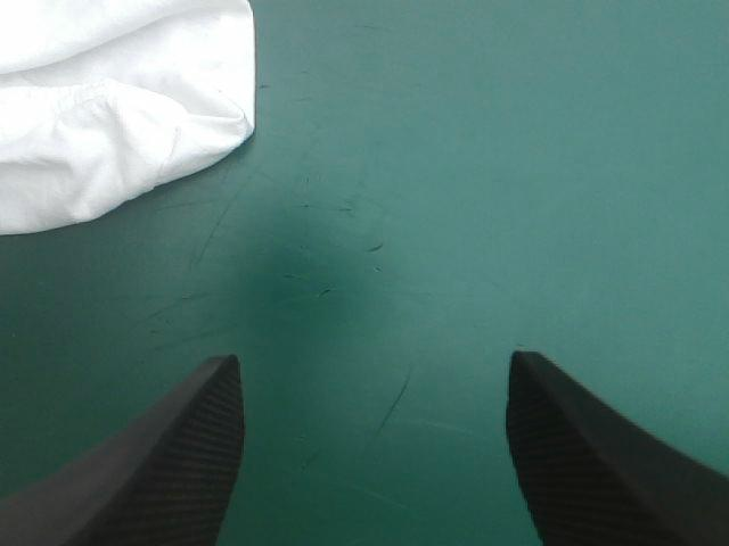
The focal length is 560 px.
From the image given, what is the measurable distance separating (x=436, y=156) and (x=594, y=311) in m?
0.113

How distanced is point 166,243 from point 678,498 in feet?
0.755

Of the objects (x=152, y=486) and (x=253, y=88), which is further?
(x=253, y=88)

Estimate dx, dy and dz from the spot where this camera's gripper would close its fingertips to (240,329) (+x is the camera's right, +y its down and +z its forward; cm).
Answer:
(-5.9, 0.7, 14.1)

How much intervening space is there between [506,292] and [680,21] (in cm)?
16.6

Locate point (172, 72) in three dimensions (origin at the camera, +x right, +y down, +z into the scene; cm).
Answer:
(-8.4, -7.7, 25.1)

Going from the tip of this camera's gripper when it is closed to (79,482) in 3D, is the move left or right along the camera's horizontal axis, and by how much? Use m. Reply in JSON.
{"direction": "left", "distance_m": 0.038}

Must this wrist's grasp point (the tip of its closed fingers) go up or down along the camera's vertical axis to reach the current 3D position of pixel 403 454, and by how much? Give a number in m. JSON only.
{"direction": "down", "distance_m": 0.070}

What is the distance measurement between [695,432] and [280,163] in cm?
25.6

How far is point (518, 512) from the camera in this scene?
0.942 ft

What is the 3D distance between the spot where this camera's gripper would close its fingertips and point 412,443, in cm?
17.0

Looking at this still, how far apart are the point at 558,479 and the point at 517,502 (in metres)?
0.217

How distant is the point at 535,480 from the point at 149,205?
8.14 inches

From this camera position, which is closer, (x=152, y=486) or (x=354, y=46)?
(x=152, y=486)

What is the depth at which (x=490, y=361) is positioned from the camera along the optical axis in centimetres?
28.2

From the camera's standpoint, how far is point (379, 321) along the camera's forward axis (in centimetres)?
27.3

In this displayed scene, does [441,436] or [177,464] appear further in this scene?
[441,436]

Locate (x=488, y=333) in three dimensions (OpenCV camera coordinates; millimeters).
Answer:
(62, 44, 281)

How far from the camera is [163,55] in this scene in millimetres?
250

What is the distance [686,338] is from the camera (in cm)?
29.7

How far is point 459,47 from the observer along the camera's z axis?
274mm

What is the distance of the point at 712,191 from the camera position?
29.6cm

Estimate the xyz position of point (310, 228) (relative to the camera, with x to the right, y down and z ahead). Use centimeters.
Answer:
(-2.5, -0.9, 26.6)

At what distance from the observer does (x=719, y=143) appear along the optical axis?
0.296 m

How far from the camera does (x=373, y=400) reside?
274 mm
